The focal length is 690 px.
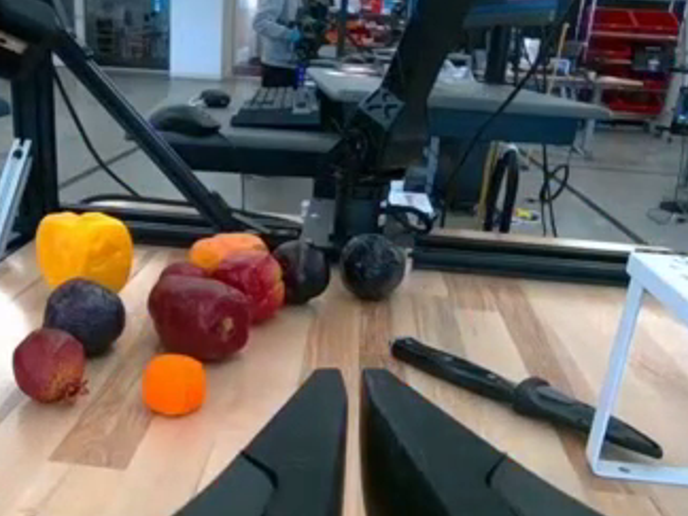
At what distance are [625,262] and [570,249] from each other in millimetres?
62

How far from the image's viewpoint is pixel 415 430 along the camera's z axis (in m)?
0.084

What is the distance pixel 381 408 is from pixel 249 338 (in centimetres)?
47.5

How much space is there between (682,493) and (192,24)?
442.3cm

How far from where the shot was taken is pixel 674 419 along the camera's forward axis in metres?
0.503

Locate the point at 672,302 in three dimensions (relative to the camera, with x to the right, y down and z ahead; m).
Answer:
(0.154, 0.022, 0.341)

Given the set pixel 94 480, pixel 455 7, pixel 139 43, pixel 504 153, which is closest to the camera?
pixel 94 480

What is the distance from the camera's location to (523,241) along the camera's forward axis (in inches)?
33.05

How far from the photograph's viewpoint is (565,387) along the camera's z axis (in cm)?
53.2

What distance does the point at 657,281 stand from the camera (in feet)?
1.182

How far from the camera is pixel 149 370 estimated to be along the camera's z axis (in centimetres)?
44.2

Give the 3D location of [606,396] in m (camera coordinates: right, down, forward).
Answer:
(0.151, 0.080, 0.413)

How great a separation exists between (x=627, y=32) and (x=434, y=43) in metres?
4.698

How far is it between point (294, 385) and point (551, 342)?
24.3 cm

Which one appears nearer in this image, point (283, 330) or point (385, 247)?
point (283, 330)

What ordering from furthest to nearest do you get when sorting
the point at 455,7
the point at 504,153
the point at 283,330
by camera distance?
the point at 504,153 → the point at 455,7 → the point at 283,330

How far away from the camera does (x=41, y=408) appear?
0.425m

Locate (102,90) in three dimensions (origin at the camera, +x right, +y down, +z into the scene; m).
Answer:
(-0.249, -0.172, 0.703)

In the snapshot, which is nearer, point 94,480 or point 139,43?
point 94,480

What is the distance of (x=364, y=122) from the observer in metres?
0.709

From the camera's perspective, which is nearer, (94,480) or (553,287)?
(94,480)

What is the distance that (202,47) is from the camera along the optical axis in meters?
4.407
